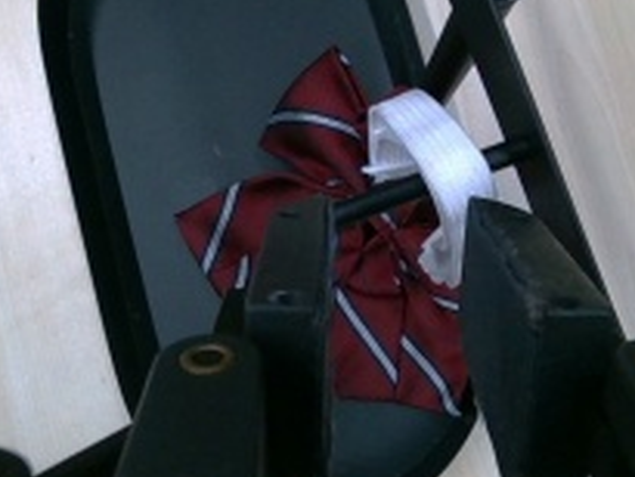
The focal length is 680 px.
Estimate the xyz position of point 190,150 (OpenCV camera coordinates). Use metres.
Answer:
(-0.057, -0.040, 0.304)

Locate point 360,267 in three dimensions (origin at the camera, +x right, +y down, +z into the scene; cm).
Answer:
(1.9, 1.2, 28.7)

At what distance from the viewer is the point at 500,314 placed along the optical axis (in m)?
0.080

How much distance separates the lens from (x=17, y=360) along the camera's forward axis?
304 mm

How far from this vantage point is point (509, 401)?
7.8 centimetres

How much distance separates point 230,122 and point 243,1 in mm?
57

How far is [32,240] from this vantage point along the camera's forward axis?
0.306m

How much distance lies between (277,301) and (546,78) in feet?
0.888

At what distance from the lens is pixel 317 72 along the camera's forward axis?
0.265 meters

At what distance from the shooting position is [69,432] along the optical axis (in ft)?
0.990

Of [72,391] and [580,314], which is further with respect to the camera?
[72,391]

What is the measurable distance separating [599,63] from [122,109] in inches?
8.75

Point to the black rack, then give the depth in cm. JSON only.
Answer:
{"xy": [481, 29], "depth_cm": 12.0}

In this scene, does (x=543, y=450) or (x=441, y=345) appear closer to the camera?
(x=543, y=450)

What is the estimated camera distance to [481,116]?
308mm

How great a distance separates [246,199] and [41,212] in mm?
95

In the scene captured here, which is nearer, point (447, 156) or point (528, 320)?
point (528, 320)

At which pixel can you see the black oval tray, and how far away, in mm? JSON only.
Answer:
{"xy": [78, 63], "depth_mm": 307}

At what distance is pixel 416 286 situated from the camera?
282 mm

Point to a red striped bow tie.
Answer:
(376, 295)
